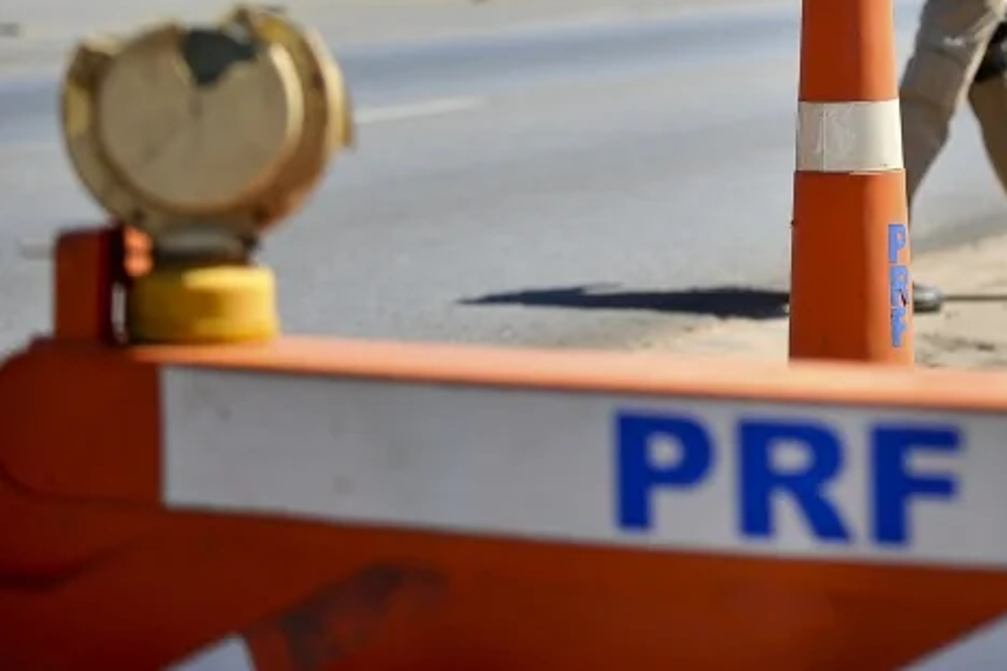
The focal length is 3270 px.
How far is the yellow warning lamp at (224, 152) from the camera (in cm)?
329.7
